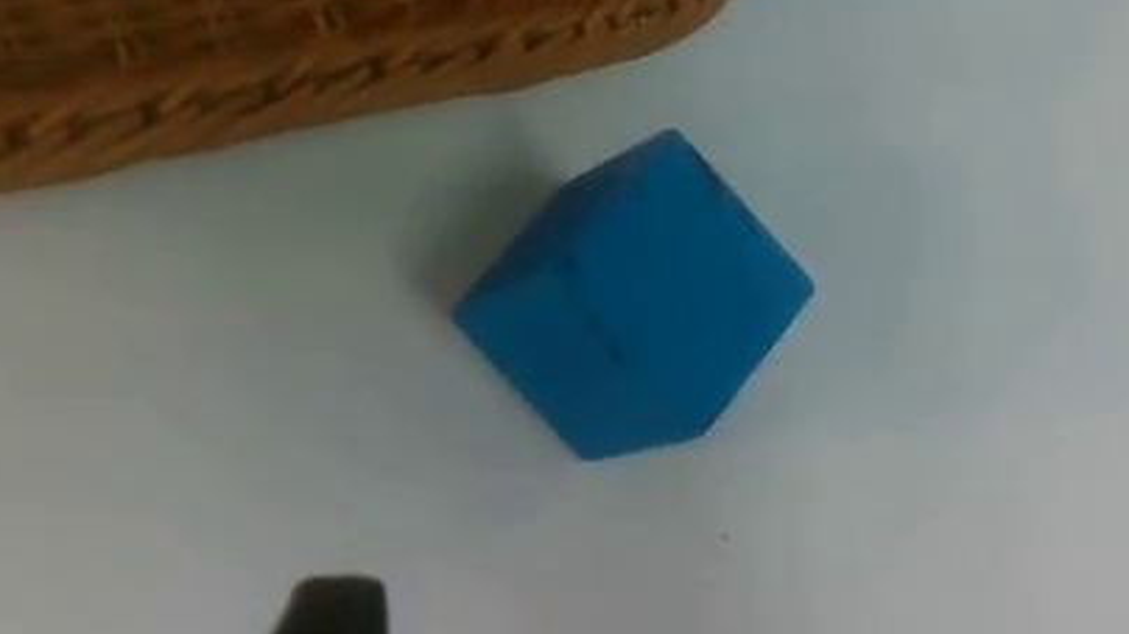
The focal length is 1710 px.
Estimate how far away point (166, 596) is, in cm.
34.9
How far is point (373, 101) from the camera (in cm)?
32.8
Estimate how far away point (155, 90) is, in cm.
30.9
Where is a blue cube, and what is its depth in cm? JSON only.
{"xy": [638, 297], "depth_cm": 35.7}
